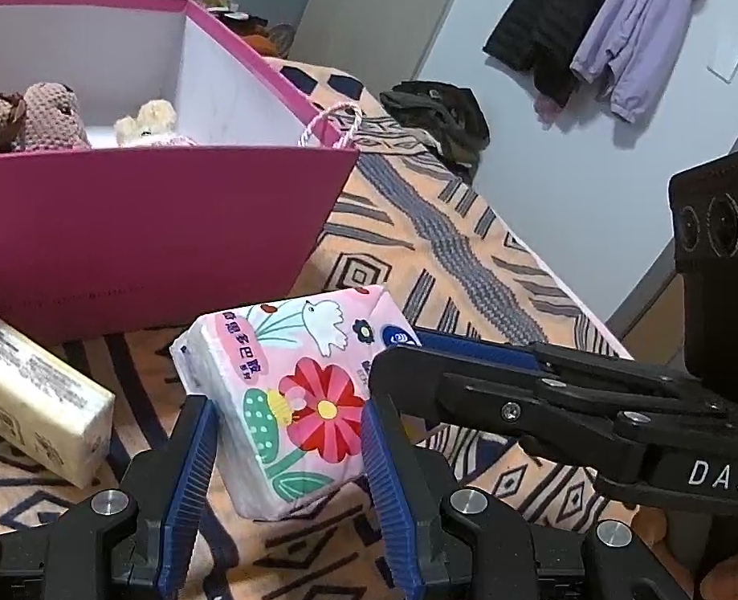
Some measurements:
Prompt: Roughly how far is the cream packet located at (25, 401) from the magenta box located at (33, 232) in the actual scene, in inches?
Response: 2.4 in.

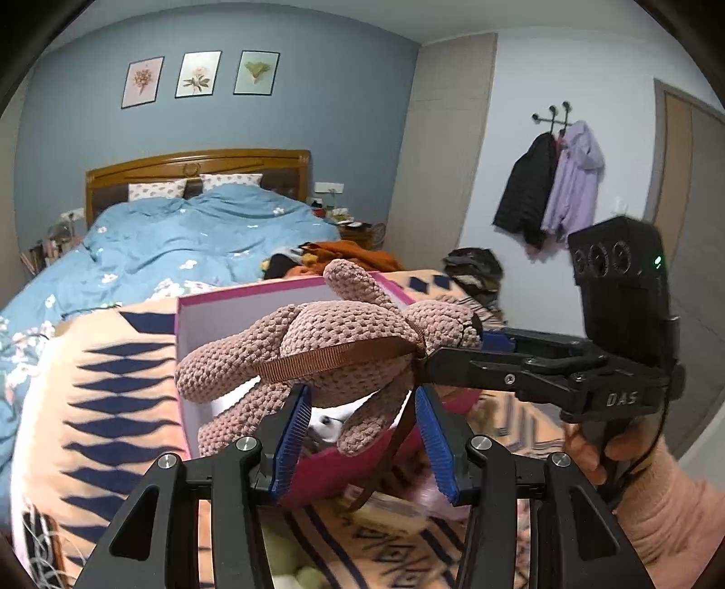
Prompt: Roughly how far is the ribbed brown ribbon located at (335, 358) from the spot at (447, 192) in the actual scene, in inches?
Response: 81.9 in.

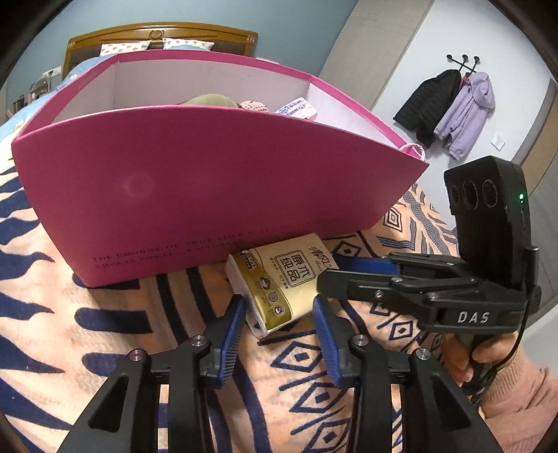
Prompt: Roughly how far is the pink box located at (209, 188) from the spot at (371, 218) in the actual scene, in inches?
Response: 7.1 in.

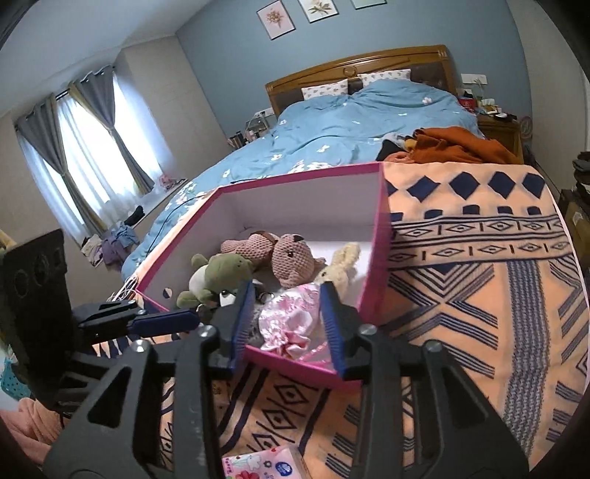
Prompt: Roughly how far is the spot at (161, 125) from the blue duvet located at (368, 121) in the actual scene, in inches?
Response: 84.9 in.

